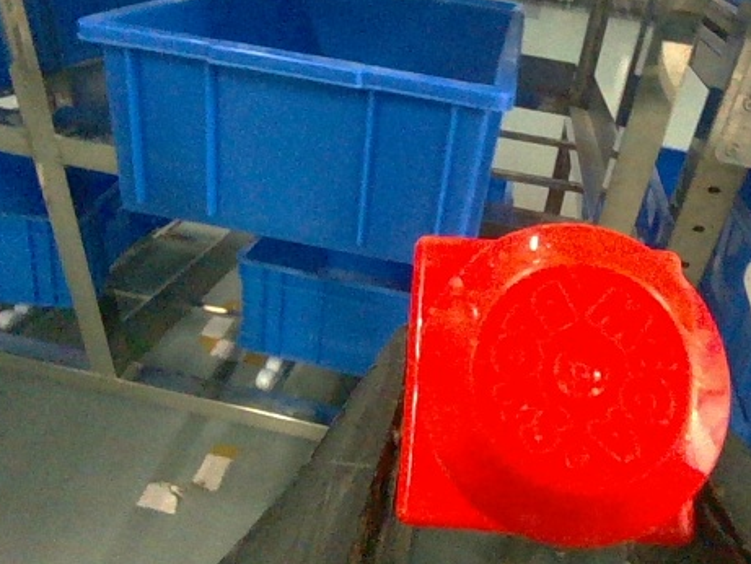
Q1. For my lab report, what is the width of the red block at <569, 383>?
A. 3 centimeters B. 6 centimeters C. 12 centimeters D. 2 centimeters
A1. A

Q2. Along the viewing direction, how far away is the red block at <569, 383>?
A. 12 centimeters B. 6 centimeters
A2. B

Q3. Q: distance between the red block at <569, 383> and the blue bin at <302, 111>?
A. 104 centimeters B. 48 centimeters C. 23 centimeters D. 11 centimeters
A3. B

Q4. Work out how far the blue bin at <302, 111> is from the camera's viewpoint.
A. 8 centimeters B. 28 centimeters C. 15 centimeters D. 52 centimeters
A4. D

